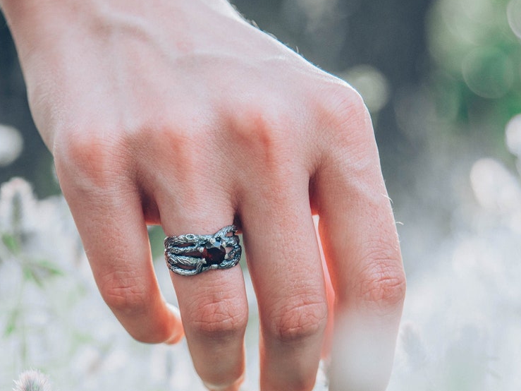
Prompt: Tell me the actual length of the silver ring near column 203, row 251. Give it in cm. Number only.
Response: 2.0

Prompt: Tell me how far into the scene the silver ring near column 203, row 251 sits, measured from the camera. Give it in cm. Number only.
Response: 25.3

